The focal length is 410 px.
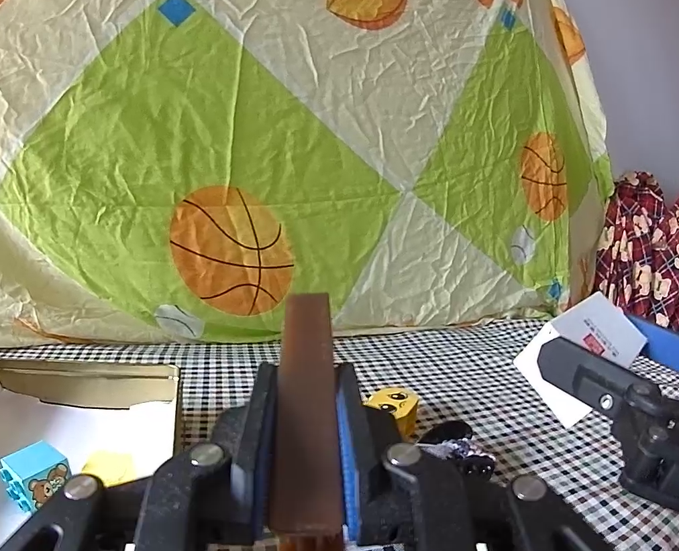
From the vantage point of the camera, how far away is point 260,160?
475 millimetres

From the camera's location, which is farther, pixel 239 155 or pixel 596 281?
pixel 596 281

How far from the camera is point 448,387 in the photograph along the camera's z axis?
0.43 meters

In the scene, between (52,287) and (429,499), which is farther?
(52,287)

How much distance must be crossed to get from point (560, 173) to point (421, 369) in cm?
47.2

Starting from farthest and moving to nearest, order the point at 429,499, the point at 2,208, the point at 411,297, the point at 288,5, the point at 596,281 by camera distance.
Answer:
the point at 596,281
the point at 411,297
the point at 288,5
the point at 2,208
the point at 429,499

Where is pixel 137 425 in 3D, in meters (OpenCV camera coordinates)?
(-0.167, 0.128, 0.297)

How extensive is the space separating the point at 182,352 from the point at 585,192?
82.0cm

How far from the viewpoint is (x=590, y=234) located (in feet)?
2.56

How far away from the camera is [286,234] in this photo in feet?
1.65

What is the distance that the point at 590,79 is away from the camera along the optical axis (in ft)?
2.12

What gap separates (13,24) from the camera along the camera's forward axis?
312 millimetres

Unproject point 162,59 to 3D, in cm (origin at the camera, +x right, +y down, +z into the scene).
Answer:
(-20.5, -25.9, 40.6)

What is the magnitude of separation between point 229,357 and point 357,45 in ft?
1.47

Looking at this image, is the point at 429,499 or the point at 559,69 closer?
the point at 429,499

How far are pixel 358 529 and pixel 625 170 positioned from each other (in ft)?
3.41

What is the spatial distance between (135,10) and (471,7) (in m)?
0.53

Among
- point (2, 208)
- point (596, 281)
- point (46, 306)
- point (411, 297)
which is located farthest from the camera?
point (596, 281)

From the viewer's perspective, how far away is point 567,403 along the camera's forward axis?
0.463 feet

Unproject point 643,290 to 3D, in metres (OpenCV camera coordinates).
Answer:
(0.673, 0.034, 0.720)

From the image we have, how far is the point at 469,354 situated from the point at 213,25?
1.774ft

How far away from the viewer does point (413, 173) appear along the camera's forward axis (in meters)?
0.56

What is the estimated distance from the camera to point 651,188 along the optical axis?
0.79 metres
